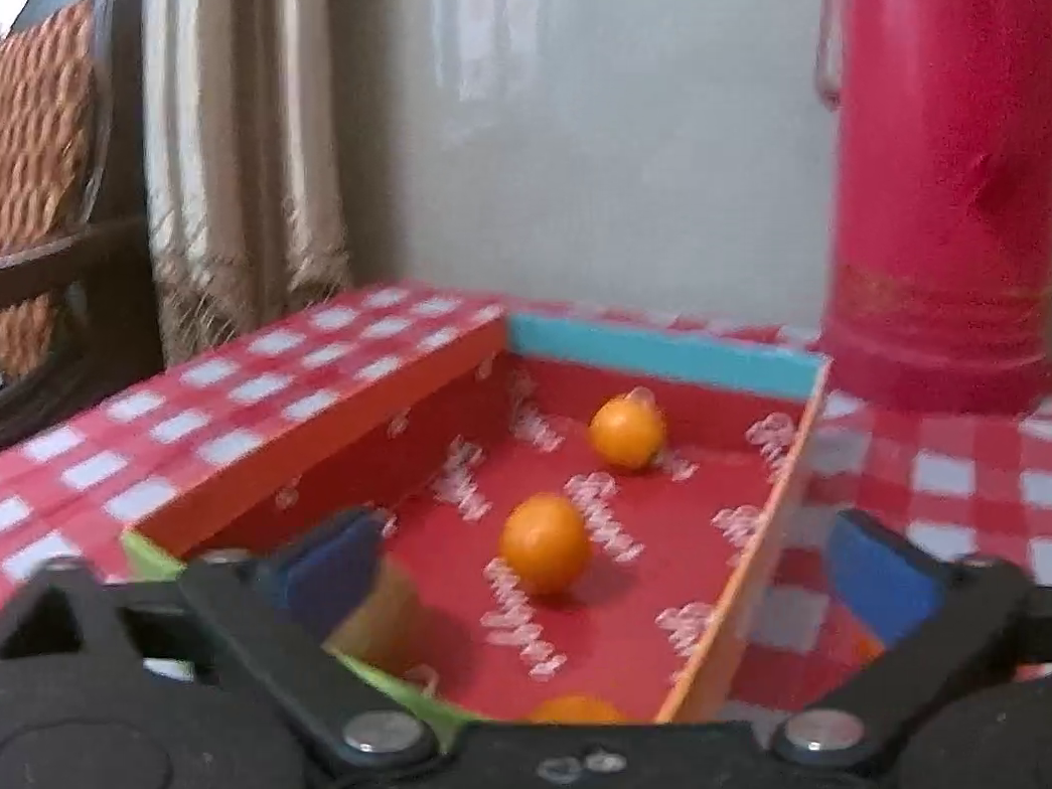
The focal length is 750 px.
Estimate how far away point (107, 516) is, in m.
0.287
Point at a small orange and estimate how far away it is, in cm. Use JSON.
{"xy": [628, 427], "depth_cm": 33.6}
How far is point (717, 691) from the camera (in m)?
0.187
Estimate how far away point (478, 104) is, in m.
0.633
